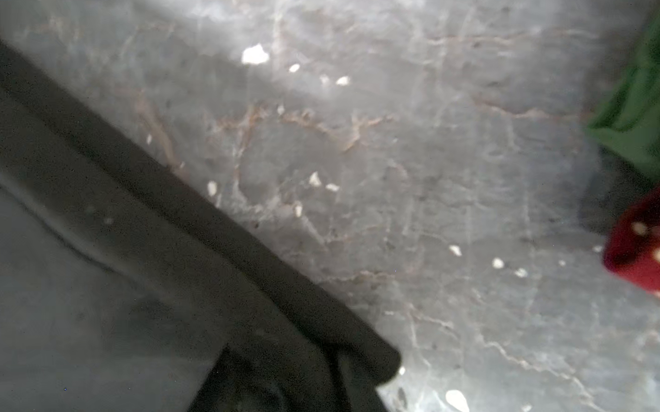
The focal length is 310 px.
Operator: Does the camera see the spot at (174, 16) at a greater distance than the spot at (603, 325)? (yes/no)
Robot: no
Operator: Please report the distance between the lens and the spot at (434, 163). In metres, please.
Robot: about 0.095 metres
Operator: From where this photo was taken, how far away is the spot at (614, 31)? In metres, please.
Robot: about 0.089 metres
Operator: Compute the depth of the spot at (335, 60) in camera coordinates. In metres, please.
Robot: about 0.085 metres
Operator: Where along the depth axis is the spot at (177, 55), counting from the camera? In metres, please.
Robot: about 0.082 metres
